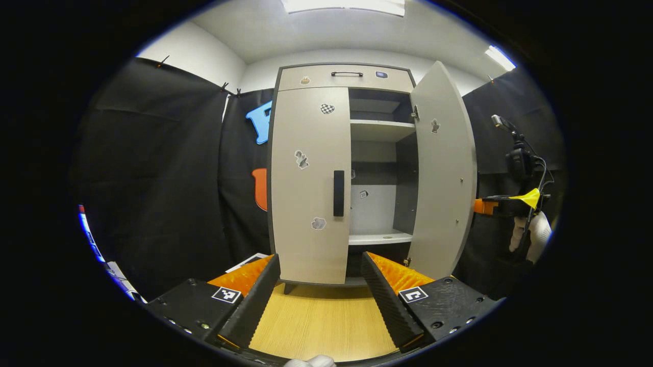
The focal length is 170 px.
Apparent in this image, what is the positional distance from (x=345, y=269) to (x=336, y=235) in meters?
0.153

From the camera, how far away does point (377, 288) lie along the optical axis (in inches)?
3.65

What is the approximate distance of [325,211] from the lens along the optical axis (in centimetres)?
48.7

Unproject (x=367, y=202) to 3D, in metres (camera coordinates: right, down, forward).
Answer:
(0.202, 0.088, 0.757)

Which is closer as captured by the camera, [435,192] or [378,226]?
[435,192]

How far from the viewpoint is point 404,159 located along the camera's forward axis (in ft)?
2.027

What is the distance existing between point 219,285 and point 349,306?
2.097 ft

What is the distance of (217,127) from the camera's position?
2.727 ft

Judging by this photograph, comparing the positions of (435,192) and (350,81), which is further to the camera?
(350,81)

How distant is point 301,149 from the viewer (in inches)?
19.00

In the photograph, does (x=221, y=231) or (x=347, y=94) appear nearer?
(x=347, y=94)

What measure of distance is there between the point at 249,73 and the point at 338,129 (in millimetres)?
1490

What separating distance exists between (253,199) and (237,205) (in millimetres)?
130

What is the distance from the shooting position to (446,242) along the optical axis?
29.3cm

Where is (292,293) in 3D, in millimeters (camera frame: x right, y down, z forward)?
(-143, 535, 560)

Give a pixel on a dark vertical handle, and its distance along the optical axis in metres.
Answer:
[339,193], 0.452 metres

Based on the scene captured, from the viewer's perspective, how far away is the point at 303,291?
1.909 feet

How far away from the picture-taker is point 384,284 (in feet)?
0.281
